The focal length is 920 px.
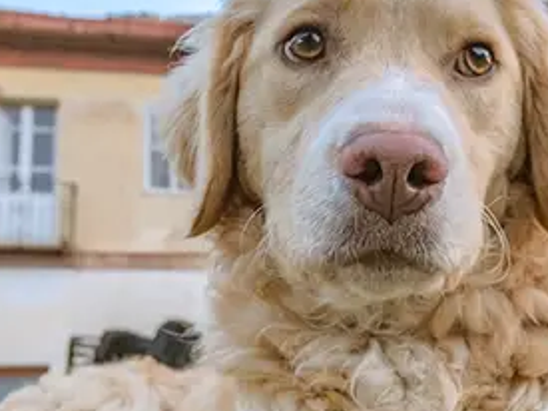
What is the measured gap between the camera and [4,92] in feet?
39.8

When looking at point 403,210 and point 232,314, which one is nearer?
point 403,210

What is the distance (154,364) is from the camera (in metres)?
2.75

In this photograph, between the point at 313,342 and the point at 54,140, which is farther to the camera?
the point at 54,140

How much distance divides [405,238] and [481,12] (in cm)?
55

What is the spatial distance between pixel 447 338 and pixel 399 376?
123 millimetres

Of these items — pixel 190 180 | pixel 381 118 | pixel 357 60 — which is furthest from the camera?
pixel 190 180

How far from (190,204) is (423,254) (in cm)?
73

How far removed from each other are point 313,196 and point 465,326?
400 mm

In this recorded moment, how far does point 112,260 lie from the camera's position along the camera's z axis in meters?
12.4

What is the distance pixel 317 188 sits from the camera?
4.84ft

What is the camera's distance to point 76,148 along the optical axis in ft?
40.8

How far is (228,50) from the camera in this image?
199 centimetres

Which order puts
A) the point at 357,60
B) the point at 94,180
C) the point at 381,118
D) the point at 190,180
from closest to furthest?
the point at 381,118, the point at 357,60, the point at 190,180, the point at 94,180

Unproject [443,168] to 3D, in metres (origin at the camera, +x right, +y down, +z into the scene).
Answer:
(0.26, -0.06, 1.40)

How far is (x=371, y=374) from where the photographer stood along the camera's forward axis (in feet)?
5.23

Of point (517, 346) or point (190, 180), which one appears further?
point (190, 180)

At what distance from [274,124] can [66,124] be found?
431 inches

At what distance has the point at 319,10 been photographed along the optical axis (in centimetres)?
174

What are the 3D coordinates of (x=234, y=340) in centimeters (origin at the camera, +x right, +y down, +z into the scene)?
(-8, 26, 179)

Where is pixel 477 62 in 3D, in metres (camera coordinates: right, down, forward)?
(0.39, -0.27, 1.73)

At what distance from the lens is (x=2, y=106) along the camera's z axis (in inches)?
486

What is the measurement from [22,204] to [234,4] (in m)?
10.8
